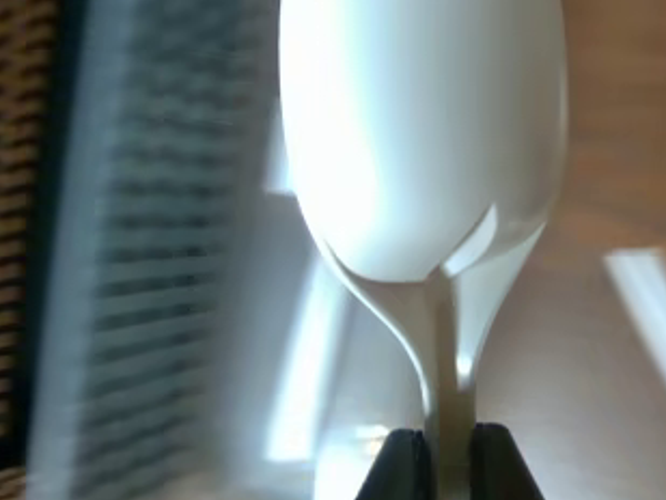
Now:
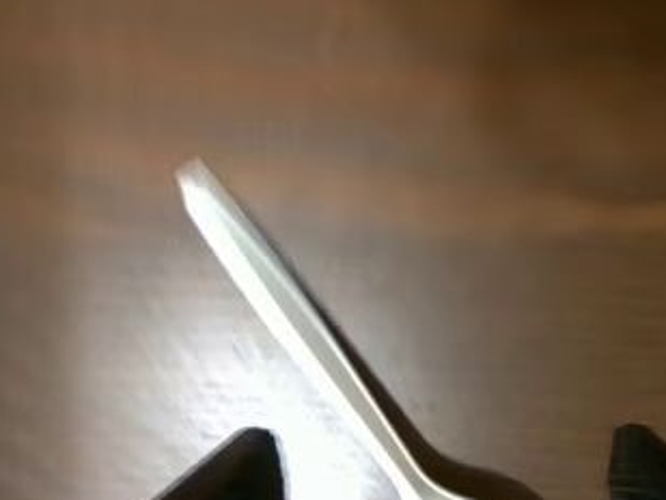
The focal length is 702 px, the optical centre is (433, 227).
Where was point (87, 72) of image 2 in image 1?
[583, 186]
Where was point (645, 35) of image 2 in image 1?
out of view
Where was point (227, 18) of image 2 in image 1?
out of view
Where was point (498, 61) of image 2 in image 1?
out of view
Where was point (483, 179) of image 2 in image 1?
out of view
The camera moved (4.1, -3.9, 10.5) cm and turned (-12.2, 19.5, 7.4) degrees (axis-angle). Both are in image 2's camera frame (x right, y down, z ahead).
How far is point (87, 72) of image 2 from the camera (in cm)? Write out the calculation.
Match in image 1: (583, 186)
Lens distortion: small
With the camera's turn undone = (583, 186) rotated by (12.2, -19.5, -7.4) degrees = (325, 28)
Shift in x = 325 - 87 = 238 px
Pixels from centre = 325 - 433 = -108 px
Depth = (focal length * move right - pixels from centre * move ahead) / shift = (702 * 4.1 - (-108) * 10.5) / 238 = (2878.2 - (-1134)) / 238 = 4012.2 / 238 = 16.9 cm
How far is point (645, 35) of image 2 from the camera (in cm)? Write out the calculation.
Match in image 1: out of view, so can't triangulate
Depth by eye ~ 16.3 cm
